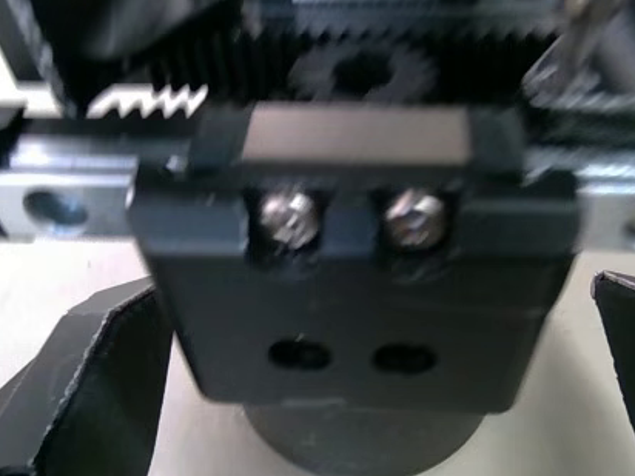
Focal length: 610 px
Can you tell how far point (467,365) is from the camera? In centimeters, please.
Approx. 5.8cm
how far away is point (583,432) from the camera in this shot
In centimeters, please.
Approx. 9.8cm
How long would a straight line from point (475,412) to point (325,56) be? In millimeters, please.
Approx. 43mm
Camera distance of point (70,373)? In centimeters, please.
Approx. 6.6cm
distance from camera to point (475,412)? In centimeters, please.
Approx. 6.4cm
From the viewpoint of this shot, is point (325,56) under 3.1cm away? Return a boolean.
False
